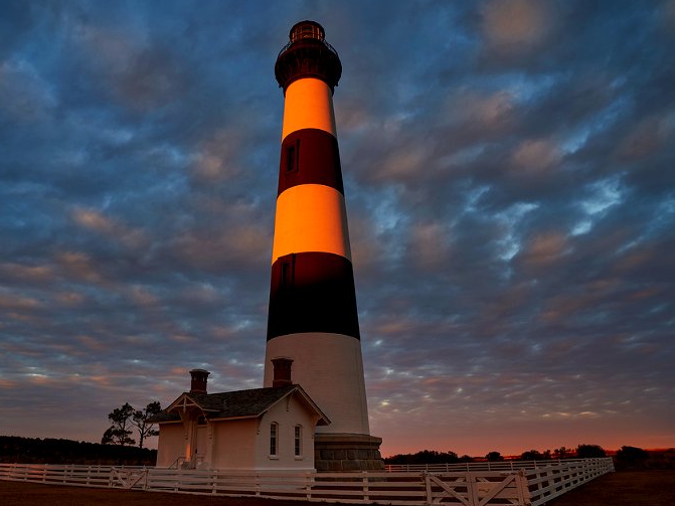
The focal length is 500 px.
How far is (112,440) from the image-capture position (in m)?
63.3

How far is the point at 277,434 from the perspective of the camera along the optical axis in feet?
70.6

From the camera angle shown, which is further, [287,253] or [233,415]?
[287,253]

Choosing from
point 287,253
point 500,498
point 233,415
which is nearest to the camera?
point 500,498

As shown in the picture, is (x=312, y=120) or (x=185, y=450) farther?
(x=312, y=120)

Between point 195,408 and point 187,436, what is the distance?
5.06 feet

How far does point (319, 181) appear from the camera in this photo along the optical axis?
26256mm

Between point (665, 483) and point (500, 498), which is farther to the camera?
point (665, 483)

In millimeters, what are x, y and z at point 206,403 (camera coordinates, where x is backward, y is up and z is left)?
(-22705, -7025, 6145)

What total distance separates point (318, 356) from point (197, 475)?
7.27 m

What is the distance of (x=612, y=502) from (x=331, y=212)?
16.7 metres

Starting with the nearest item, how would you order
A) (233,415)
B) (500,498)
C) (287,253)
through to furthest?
1. (500,498)
2. (233,415)
3. (287,253)

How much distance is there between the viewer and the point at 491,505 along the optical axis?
46.1ft

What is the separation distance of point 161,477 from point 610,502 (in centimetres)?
1682

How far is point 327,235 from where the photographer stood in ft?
82.7

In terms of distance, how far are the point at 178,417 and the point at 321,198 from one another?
1302 cm

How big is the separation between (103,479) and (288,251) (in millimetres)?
13950

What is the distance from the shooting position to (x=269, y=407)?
67.0 ft

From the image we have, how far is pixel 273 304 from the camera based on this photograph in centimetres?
2499

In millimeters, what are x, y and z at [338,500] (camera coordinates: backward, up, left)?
(-16471, -8285, 5)

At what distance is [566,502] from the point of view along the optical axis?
1620 cm

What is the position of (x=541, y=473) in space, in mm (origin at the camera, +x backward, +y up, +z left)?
(-24646, -10777, -9915)

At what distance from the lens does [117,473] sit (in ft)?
72.1
